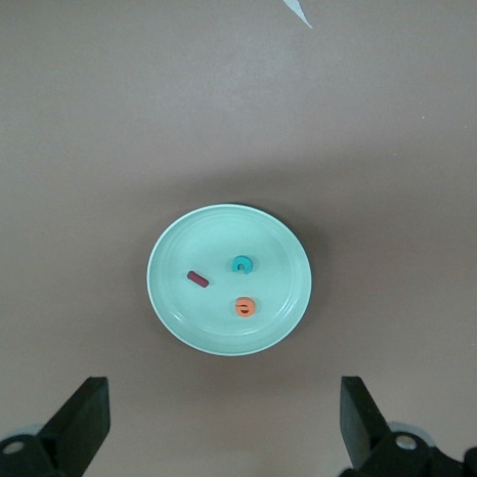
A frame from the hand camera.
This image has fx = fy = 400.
[request] Please check if the fingers are aligned to the blue plate located at [203, 242] within 0.03 m. Format: JSON
[reply] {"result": false}
[request] How much approach distance remains between the fingertips and the blue plate located at [203, 242] in m? Format: JSON
[reply] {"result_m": 0.322}
